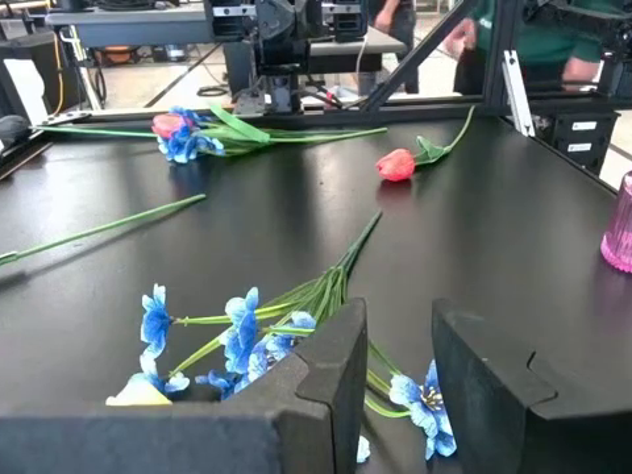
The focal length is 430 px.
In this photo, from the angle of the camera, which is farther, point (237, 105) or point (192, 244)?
point (237, 105)

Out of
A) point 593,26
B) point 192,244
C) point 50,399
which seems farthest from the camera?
point 593,26

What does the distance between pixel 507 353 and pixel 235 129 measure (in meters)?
0.577

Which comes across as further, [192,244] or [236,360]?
[192,244]

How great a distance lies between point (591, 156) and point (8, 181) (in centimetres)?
93.9

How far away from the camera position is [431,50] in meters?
0.679

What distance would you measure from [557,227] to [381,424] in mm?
288

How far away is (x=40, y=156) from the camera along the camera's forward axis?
0.640 meters

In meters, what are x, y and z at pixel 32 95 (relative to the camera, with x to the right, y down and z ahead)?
(-1.791, -0.899, 2.902)

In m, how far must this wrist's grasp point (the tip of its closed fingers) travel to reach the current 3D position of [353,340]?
0.032

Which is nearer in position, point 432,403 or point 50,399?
point 432,403

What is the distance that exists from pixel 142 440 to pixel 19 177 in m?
0.654

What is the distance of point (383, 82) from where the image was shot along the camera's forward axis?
28.15 inches

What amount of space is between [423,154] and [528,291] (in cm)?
27.8

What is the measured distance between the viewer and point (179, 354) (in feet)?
0.963

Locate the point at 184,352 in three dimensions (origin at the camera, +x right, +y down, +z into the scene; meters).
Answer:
(-0.087, 0.077, 0.296)

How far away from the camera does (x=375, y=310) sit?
0.317 metres

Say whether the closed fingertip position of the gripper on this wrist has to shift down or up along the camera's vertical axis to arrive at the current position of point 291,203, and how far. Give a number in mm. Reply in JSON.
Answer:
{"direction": "up", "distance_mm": 57}

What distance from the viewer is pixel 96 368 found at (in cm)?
28.9

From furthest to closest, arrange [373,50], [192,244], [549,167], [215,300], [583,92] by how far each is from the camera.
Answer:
[373,50] > [583,92] > [549,167] > [192,244] > [215,300]

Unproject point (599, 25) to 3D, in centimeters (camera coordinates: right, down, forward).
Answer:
(45.8, -34.3, 64.1)

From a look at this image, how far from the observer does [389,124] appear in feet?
2.328

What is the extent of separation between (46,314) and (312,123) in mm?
485

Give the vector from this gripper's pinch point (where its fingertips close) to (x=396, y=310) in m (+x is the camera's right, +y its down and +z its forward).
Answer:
(0.039, 0.035, 0.208)

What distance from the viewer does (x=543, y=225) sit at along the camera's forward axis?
40.5 cm

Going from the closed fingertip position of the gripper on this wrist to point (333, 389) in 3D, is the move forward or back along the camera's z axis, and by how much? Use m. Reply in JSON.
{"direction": "back", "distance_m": 0.046}

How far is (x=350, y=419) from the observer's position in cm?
7.5
